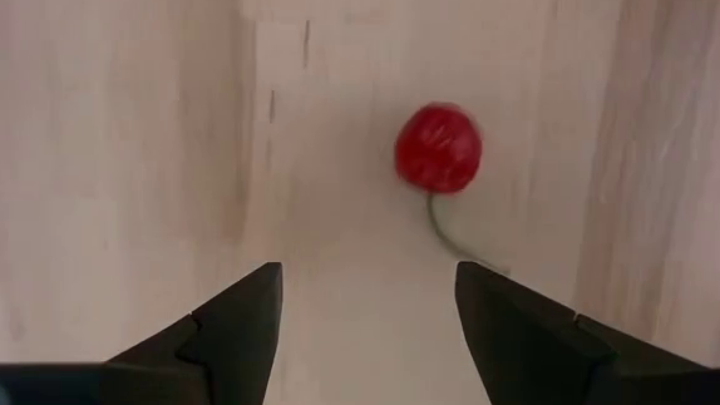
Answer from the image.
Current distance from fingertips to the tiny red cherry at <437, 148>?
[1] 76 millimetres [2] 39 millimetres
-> 2
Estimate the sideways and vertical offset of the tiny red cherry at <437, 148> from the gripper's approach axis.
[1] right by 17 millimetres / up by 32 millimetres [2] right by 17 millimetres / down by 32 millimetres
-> 1
